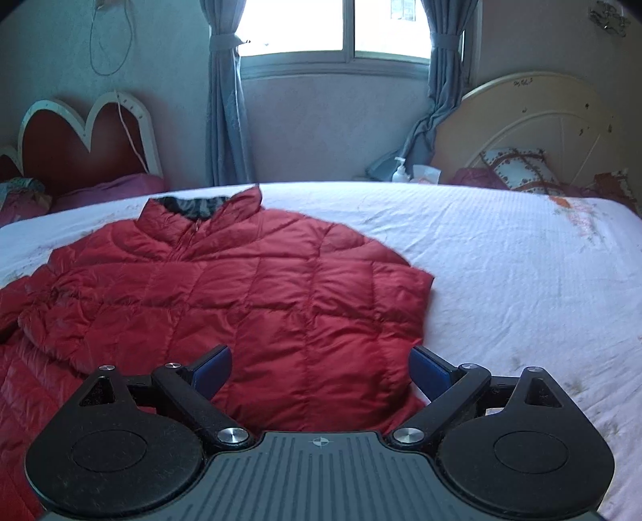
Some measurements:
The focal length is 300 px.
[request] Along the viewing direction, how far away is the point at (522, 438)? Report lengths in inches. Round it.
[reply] ~2 in
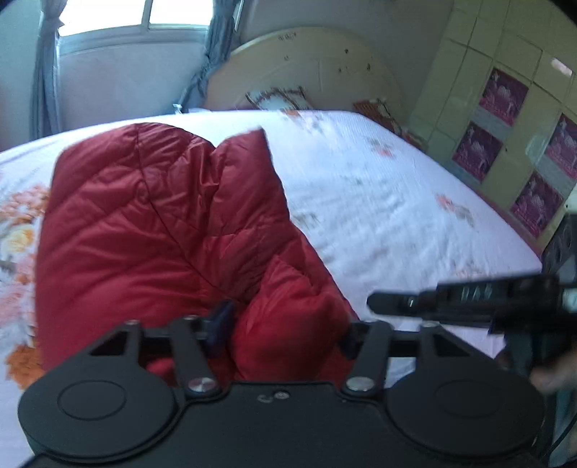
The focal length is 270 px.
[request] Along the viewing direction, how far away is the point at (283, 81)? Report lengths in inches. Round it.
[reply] ~60 in
